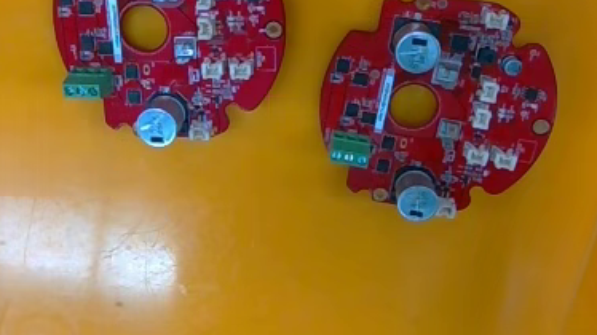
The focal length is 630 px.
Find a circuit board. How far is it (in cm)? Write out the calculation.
Pixel: (495, 110)
Edge pixels: (321, 92), (553, 125)
Apparent size = sqrt((553 - 321)^2 + (125 - 92)^2) = 234 px
Physical size: about 9.3 cm
Depth = focal length * physical size / apparent size = 630 * 9.3 / 234 = 25.0 cm
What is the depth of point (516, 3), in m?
0.247
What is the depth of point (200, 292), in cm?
29.7
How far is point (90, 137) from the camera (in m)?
0.269
